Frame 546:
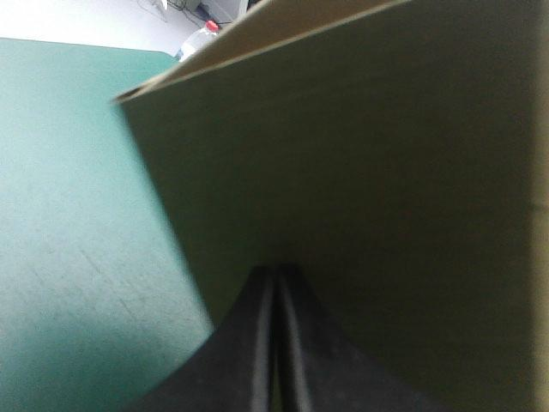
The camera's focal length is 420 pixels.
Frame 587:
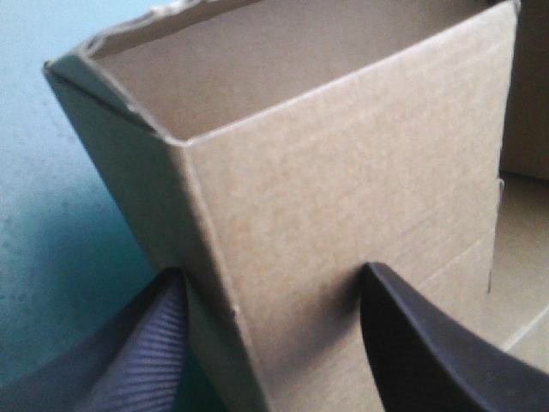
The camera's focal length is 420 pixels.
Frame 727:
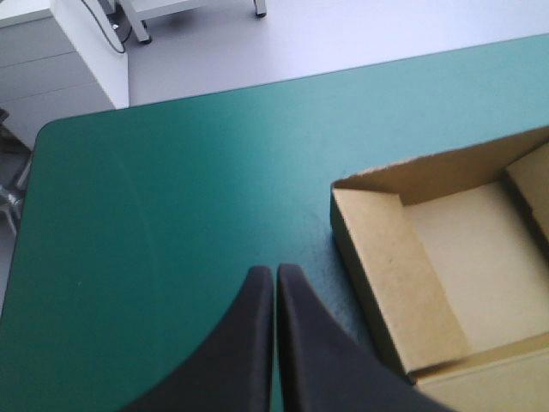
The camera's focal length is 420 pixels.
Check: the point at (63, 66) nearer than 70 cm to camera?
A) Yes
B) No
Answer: B
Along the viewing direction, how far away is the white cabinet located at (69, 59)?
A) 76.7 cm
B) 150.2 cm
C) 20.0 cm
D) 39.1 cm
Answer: B
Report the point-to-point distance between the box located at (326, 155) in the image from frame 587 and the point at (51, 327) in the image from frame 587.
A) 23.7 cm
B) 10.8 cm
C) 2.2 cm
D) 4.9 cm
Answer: A
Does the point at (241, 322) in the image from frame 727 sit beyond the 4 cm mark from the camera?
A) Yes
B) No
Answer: A
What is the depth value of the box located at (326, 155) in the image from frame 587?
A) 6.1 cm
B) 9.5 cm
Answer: B
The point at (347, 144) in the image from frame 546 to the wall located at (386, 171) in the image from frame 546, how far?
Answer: 1.1 cm
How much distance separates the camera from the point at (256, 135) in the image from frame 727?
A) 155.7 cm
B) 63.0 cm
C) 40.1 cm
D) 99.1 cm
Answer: B
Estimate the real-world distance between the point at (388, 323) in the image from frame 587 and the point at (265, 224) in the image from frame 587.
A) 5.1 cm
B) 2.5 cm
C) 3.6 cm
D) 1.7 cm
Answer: C
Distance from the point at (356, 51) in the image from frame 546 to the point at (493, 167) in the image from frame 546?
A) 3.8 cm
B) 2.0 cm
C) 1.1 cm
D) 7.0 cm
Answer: A
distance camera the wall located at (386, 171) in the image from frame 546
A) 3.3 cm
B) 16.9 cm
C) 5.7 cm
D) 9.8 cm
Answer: D
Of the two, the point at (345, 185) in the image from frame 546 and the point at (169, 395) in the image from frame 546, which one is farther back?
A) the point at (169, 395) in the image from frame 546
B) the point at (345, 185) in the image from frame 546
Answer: B
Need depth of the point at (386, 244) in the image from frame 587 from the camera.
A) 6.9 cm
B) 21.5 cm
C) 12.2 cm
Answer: C
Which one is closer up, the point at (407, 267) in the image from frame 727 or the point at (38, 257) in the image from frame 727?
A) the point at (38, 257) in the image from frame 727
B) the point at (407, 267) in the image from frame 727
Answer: B
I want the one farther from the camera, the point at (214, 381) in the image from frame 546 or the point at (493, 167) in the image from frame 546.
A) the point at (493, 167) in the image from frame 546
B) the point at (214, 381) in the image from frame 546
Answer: A
